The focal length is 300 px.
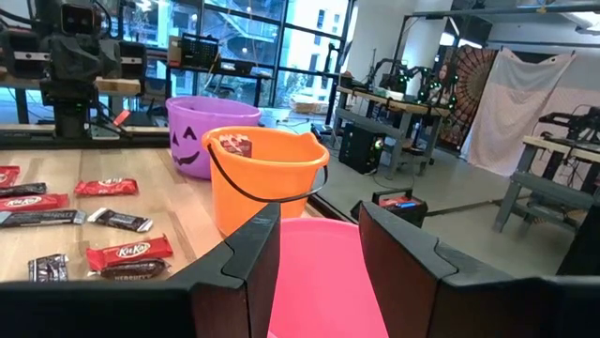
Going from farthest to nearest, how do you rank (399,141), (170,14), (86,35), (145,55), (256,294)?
(170,14) > (399,141) > (145,55) > (86,35) > (256,294)

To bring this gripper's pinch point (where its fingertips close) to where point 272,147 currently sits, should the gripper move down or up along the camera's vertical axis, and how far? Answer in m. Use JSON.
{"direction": "up", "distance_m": 0.049}

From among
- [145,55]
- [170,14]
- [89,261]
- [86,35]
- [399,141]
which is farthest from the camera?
[170,14]

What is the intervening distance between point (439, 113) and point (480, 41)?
233.6 cm

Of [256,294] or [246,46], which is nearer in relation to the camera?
[256,294]

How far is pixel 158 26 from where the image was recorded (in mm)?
3934

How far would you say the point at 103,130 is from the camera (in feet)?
2.227

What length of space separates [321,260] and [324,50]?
4.771m

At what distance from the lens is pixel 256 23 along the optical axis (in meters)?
4.262

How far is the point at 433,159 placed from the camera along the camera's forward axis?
15.513 ft

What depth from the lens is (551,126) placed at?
351.7 cm

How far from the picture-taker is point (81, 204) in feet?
1.420

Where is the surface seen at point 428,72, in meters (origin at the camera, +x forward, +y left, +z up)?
(3.466, -1.482, 1.076)

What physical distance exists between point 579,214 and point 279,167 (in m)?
3.090

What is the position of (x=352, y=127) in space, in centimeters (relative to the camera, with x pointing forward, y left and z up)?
(362.6, -64.0, 47.4)

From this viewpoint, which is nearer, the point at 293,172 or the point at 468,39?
the point at 293,172

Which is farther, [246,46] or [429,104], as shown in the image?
[246,46]

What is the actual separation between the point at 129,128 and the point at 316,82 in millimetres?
4246

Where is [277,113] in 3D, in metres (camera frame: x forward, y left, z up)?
(4.795, 0.328, 0.847)

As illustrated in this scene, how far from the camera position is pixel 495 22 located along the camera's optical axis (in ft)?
15.560

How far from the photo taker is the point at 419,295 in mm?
68

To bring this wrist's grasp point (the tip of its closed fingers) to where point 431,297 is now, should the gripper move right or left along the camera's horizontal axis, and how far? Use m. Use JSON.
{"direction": "right", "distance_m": 0.017}

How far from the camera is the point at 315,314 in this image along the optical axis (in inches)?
10.86

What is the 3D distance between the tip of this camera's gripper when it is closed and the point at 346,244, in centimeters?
16.7

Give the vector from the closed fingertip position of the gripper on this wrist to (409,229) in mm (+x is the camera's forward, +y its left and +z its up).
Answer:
(-27, -19, 2)

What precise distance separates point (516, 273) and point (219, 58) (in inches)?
160.67

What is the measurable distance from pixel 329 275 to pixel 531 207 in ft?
9.642
